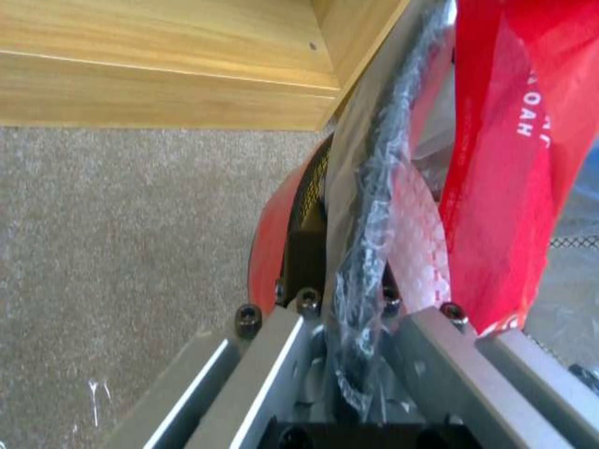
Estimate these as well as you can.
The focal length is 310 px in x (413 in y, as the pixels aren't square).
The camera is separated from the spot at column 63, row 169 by 13.9 inches.
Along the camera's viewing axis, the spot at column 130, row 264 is 14.1 inches out.
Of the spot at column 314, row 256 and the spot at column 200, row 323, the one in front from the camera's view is the spot at column 314, row 256.
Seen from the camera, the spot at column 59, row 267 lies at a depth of 12.7 inches.
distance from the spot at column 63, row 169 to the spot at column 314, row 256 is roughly 14.6 inches
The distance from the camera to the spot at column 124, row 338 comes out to 13.1 inches.
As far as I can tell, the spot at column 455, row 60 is 4.6 inches from the camera.
